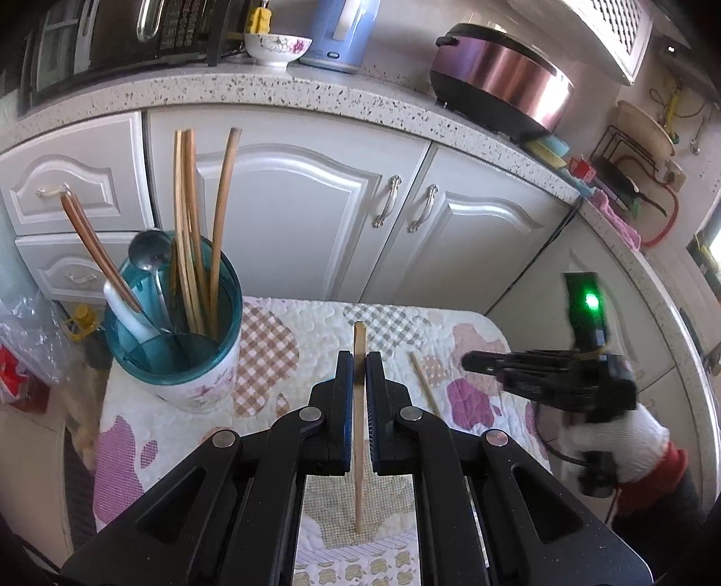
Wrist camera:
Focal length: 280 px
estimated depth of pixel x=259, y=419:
254 mm
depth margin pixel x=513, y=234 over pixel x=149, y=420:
351 mm
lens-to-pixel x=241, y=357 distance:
294 mm
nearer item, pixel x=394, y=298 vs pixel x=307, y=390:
Pixel x=307, y=390
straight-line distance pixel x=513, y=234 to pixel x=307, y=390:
553 mm
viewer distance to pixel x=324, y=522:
200 mm
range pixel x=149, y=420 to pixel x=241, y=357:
134 mm
